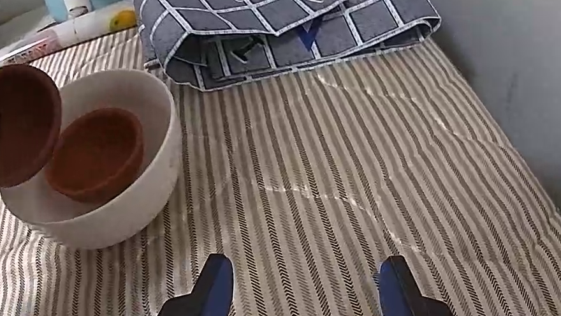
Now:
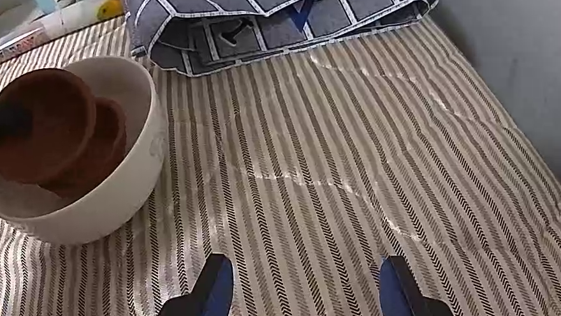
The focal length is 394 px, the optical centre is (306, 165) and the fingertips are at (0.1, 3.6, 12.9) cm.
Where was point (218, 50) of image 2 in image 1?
[230, 66]
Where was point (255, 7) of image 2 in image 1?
[265, 26]
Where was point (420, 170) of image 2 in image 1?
[420, 186]
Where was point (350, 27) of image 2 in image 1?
[355, 47]
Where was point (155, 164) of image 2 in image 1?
[172, 175]
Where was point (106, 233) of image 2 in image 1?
[121, 240]
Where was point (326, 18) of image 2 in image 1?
[332, 38]
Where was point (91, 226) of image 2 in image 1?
[110, 231]
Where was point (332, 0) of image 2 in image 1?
[339, 21]
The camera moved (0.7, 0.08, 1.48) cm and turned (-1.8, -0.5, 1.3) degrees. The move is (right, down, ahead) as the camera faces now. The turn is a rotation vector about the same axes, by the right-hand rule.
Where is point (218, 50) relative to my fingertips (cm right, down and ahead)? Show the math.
Match in image 1: (230, 66)
Lens distortion: too large to triangulate
Depth by eye ≈ 29.1 cm
Right of the camera ≈ -6.8 cm
Down from the camera ≈ -8.9 cm
From the fingertips = (right, down, depth) - fingertips = (-6.8, -8.9, 29.1) - (0.1, 3.6, 12.9) = (-6.9, -12.5, 16.2) cm
Is that point where the fingertips would close? no
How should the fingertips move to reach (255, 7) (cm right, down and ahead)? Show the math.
Match in image 1: (265, 26)
Lens distortion: too large to triangulate
Depth by eye ≈ 30.0 cm
Right of the camera ≈ -4.2 cm
Down from the camera ≈ -12.8 cm
From the fingertips = (right, down, depth) - fingertips = (-4.2, -12.8, 30.0) - (0.1, 3.6, 12.9) = (-4.3, -16.4, 17.1) cm
Is that point where the fingertips would close? no
